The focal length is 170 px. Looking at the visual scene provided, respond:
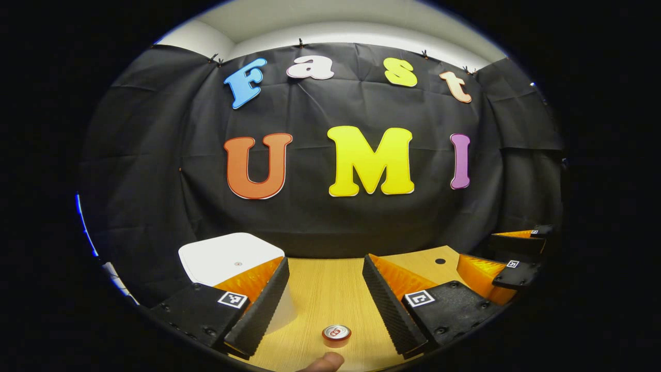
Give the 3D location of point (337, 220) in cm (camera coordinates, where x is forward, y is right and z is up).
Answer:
(62.8, 3.6, -13.8)

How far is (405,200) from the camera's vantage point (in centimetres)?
60.8

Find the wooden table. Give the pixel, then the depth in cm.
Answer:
[325, 289], 46.7 cm

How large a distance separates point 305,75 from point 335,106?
28.6cm

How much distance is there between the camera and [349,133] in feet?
1.983

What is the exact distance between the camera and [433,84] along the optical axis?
0.560 m

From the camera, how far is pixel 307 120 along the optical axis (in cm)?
64.0

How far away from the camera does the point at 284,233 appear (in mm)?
662

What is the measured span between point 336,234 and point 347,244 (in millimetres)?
70

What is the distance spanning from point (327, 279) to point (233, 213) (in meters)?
0.521

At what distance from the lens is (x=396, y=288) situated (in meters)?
0.082

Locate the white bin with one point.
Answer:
[232,257]

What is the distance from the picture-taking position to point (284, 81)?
0.654 meters

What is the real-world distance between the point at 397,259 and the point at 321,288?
34.7 centimetres

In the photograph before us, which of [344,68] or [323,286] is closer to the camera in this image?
[323,286]

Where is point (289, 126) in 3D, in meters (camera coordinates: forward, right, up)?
(0.657, -0.167, 0.305)

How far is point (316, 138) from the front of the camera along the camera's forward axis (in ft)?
2.076

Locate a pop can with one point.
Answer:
[336,335]

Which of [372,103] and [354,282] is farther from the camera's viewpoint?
[372,103]
